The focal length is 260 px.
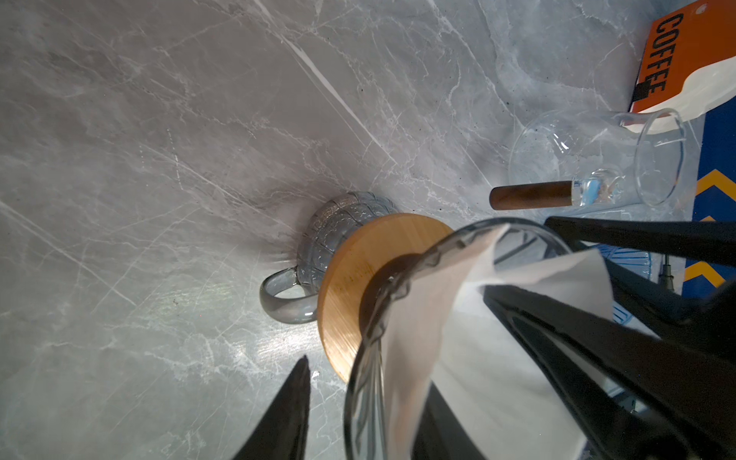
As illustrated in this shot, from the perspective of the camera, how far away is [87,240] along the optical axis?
17.7cm

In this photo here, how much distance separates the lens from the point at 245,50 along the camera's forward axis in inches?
7.70

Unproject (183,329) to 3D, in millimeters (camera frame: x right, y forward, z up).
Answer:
(-139, 204, -77)

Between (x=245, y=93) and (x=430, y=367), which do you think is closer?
(x=430, y=367)

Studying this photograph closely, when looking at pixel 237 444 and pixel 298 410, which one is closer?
pixel 298 410

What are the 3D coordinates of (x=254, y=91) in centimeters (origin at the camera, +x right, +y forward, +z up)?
(-8.1, 20.1, 9.7)

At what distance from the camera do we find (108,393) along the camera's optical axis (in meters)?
0.192

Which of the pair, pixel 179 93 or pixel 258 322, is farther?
pixel 258 322

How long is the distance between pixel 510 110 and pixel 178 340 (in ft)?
1.268

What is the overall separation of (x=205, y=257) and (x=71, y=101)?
0.124m

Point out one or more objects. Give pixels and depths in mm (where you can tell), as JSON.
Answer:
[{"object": "round wooden collar", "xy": [350, 278], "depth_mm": 131}, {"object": "glass server", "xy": [598, 159]}, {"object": "dripper", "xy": [365, 382]}]

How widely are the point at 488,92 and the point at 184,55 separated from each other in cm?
28.2

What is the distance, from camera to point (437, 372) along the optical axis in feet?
0.402

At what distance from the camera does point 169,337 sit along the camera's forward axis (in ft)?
0.661

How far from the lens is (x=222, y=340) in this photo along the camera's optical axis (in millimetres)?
215

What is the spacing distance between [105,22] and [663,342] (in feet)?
1.020

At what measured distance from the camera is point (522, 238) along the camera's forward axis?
0.095m

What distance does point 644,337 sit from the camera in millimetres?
78
